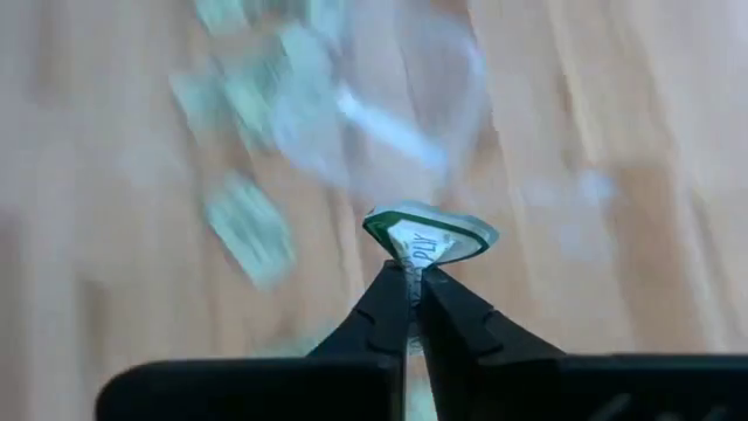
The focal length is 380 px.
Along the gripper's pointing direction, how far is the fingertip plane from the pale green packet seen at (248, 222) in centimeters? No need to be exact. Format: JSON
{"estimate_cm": 11}

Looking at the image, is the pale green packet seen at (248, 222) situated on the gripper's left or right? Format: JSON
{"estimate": "left"}

